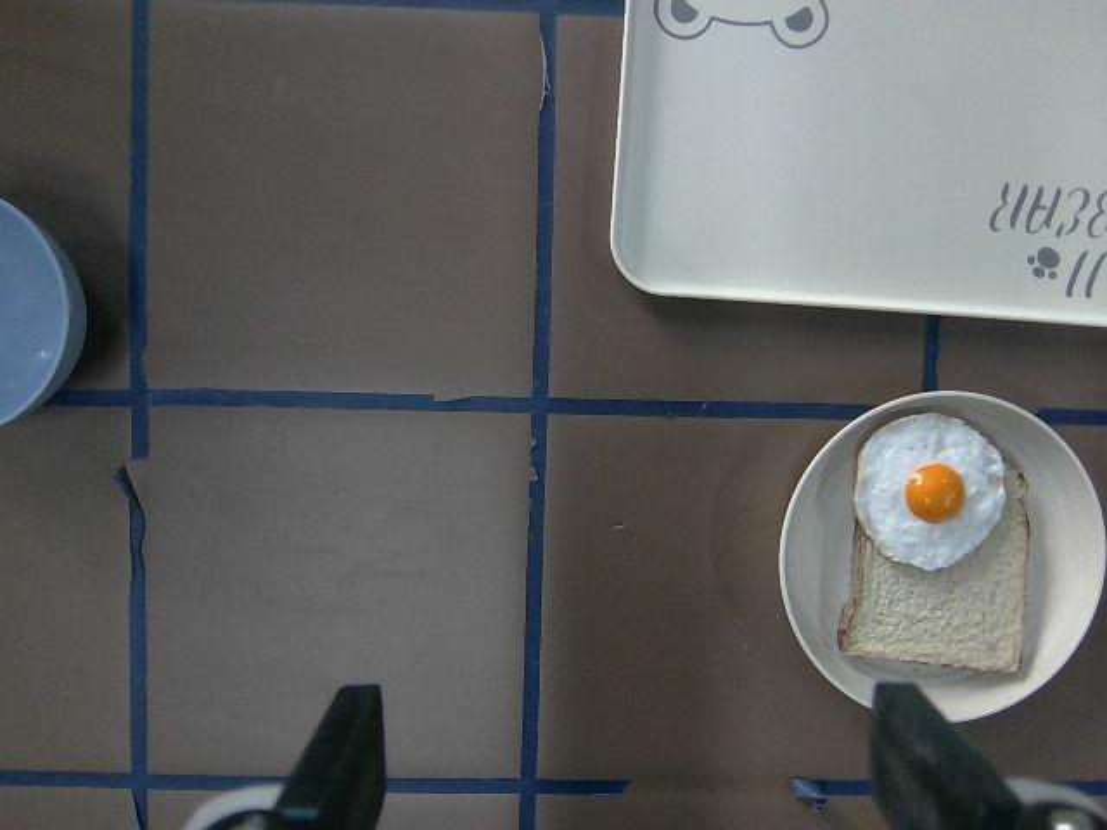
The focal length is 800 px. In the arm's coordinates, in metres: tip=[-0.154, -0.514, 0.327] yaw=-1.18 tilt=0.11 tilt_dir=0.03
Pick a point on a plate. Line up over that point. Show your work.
Plate: pixel (1062, 505)
Going straight down, the gripper lands at: (562, 508)
Gap right in the image ≈ 0.298 m
Gap up in the image ≈ -0.003 m
Image right, in the arm's axes = (cos(yaw), sin(yaw)) = (cos(-1.18), sin(-1.18)) = (0.381, -0.925)
Image up, in the arm's axes = (-sin(yaw), cos(yaw)) = (0.925, 0.381)
Move = gap right × image right + gap up × image up = 0.298 × (0.381, -0.925) + (-0.003) × (0.925, 0.381) = (0.111, -0.277) m
New position = tip + move = (-0.154, -0.514) + (0.111, -0.277) = (-0.043, -0.791) m
Distance to move = √(0.111² + (-0.277)²) = 0.298 m
Already lined up (within 0.02 m)? 0.298 ≥ 0.02, so no
